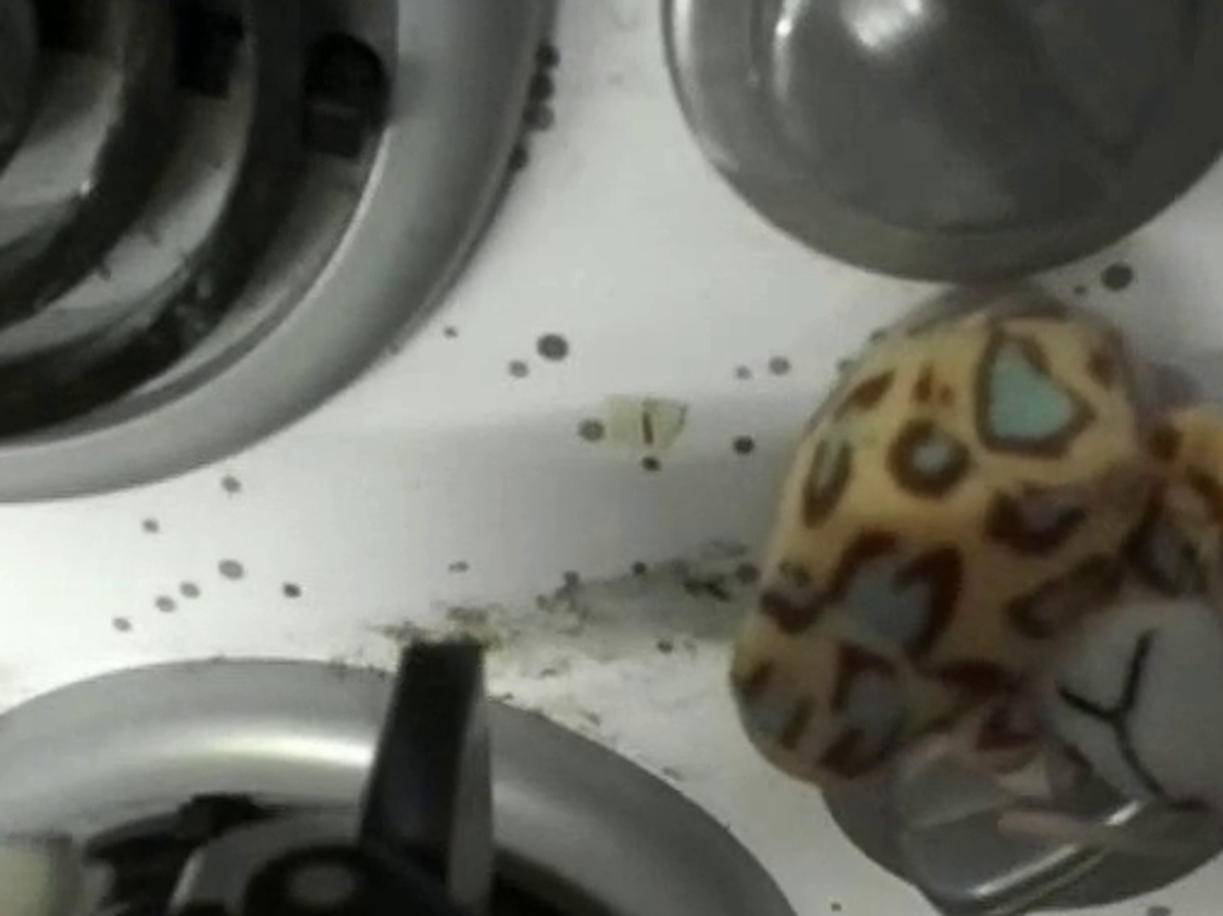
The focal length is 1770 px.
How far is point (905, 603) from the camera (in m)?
0.161
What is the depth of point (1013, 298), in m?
0.170
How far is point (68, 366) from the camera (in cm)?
18.1
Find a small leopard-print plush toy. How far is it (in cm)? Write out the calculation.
Pixel: (1074, 583)
Edge pixels: (959, 766), (1181, 383)
Size in the image = √((1181 − 959)² + (766 − 383)²) = 443 px
True size ≈ 4.3 cm
Depth = focal length × true size ÷ size in the image = 1770 × 4.3 ÷ 443 = 17.2 cm
